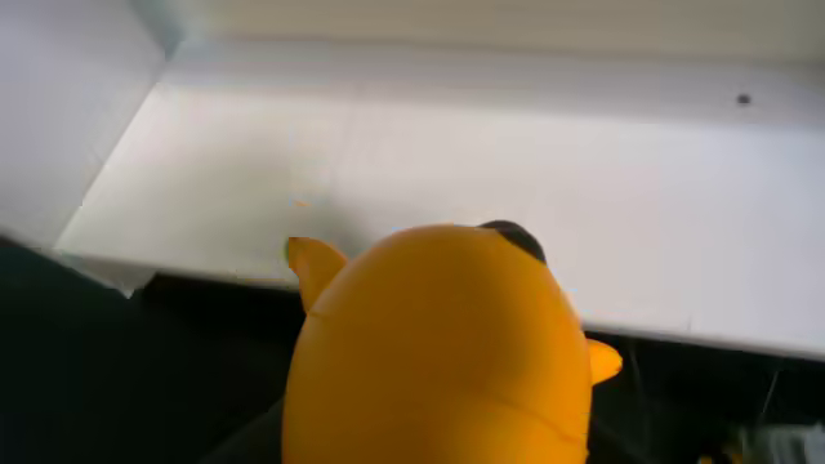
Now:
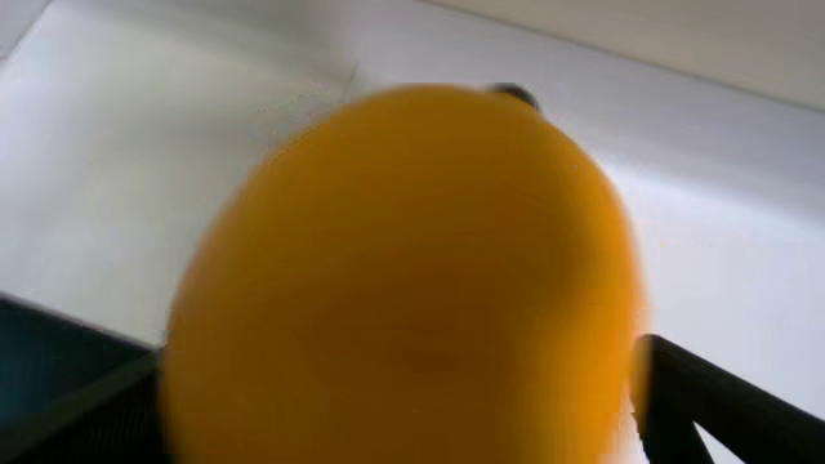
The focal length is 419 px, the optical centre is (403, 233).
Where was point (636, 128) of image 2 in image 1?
[554, 92]
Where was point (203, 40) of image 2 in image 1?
[249, 94]
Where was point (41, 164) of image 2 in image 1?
[153, 186]
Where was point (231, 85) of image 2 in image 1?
[273, 117]
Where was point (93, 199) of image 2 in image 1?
[191, 200]
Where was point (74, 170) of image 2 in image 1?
[175, 186]
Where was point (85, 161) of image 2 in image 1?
[182, 179]
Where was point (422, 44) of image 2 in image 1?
[397, 70]
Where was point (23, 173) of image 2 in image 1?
[142, 193]
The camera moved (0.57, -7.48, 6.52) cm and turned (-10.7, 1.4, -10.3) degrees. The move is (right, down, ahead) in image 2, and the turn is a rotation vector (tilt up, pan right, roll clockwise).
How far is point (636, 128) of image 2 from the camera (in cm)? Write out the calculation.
Match in image 1: (554, 92)
Lens distortion: small
Without the rotation = (554, 92) rotated by (10.7, -1.4, 10.3) degrees = (586, 32)
Disparity in y = 32 − 128 = -96 px
Pixels from centre = 32 − 233 = -201 px
Depth = (focal length × move down − pixels from centre × move ahead) / disparity = (419 × (-7.48) − (-201) × 6.52) / (-96) = (-3134.12 − (-1310.52)) / (-96) = -1823.6 / (-96) = 19.0 cm
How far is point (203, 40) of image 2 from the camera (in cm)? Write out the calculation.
Match in image 1: (249, 94)
Lens distortion: small
Without the rotation = (249, 94) rotated by (10.7, -1.4, 10.3) degrees = (260, -31)
Disparity in y = -31 − 40 = -71 px
Pixels from centre = -31 − 233 = -264 px
Depth = (focal length × move down − pixels from centre × move ahead) / disparity = (419 × (-7.48) − (-264) × 6.52) / (-71) = (-3134.12 − (-1721.28)) / (-71) = -1412.84 / (-71) = 19.9 cm
